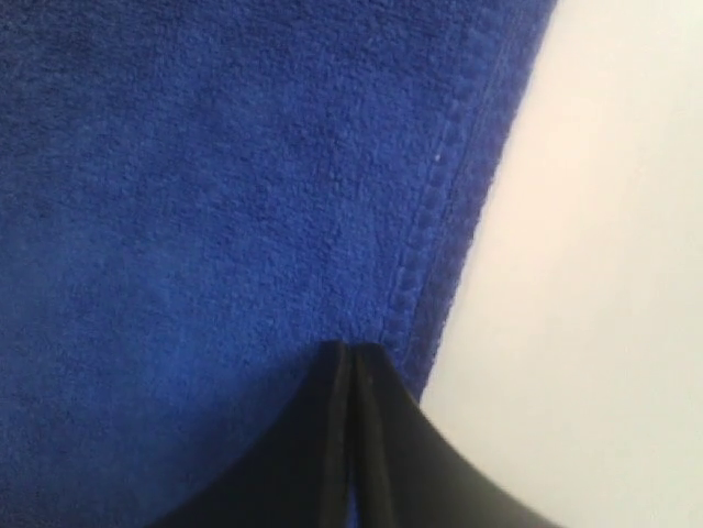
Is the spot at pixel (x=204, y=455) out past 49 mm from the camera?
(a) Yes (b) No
a
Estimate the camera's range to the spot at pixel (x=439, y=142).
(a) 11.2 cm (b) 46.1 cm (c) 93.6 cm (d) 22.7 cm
a
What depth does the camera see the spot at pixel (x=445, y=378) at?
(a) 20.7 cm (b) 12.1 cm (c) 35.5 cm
b
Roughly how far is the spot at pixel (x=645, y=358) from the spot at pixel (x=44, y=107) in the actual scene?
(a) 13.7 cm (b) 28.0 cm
a
